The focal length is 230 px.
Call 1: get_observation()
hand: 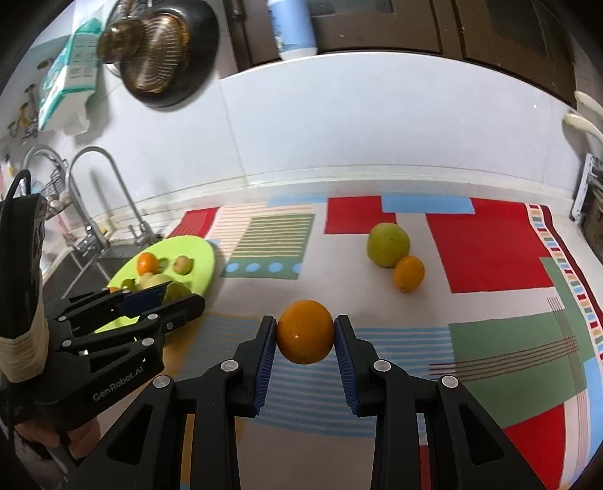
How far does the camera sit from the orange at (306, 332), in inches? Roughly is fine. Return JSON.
{"value_in": 4}

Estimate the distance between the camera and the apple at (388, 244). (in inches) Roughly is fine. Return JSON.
{"value_in": 9}

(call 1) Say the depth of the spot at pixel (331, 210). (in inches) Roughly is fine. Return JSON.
{"value_in": 14}

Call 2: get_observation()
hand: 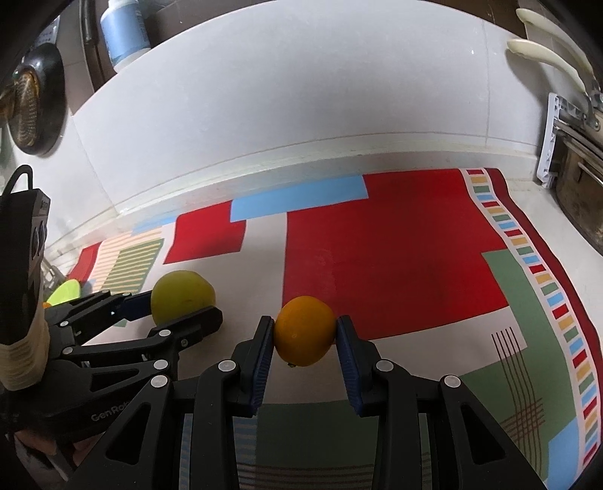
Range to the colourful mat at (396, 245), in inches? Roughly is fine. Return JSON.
{"value_in": 7}

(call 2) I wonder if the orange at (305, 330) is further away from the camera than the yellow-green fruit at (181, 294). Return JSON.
{"value": false}

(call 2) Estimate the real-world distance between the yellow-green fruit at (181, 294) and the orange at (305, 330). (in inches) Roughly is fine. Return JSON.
{"value_in": 4}

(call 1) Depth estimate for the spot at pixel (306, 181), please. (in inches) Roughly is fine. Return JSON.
{"value_in": 15}

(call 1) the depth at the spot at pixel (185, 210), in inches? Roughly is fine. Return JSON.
{"value_in": 18}

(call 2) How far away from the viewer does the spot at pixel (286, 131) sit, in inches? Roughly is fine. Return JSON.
{"value_in": 9}

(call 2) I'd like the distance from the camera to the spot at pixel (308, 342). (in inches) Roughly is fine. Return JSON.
{"value_in": 4}

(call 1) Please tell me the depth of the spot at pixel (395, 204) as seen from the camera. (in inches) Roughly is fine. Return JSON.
{"value_in": 13}

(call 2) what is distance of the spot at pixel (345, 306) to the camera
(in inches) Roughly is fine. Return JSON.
{"value_in": 6}

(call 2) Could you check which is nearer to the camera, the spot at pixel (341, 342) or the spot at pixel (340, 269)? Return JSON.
{"value": "spot at pixel (341, 342)"}

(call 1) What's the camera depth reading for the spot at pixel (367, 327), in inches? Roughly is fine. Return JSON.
{"value_in": 8}

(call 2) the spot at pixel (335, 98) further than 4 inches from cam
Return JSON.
{"value": true}

